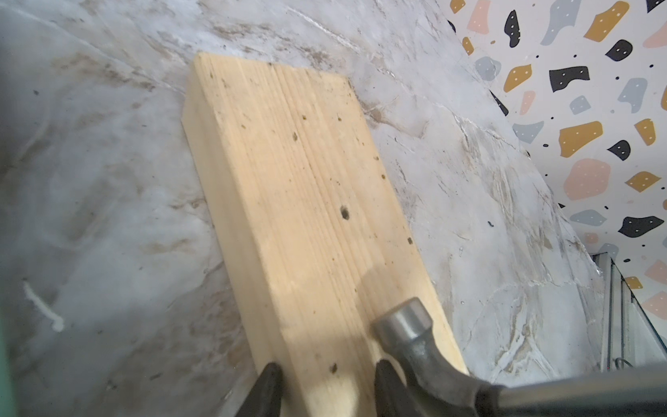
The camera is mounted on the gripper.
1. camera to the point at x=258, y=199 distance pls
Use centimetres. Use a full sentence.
Along the camera's viewing axis, the point at x=258, y=199 is 9.6 centimeters out.
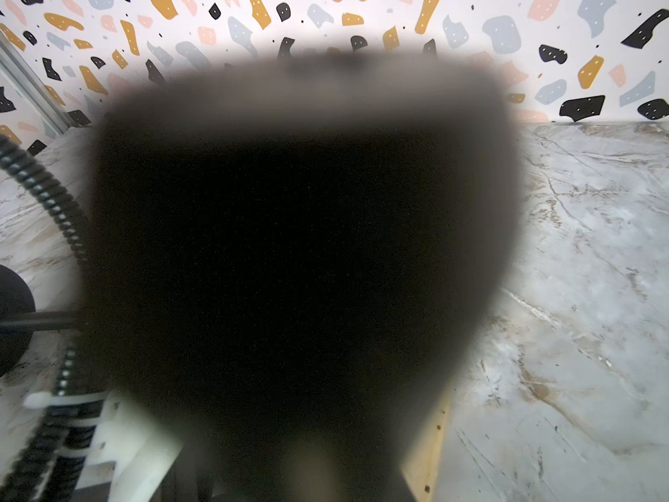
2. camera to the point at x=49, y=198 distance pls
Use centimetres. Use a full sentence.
Along the camera's viewing axis, the point at x=49, y=198 is 11.3 centimeters out.
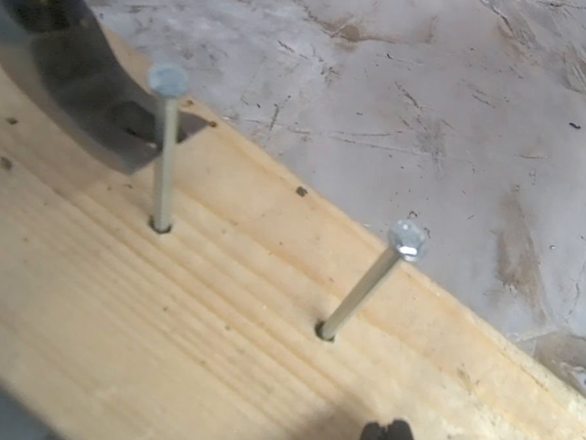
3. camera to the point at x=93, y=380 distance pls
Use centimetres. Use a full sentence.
Along the camera's viewing axis, the point at x=93, y=380 is 10.0 centimeters out.
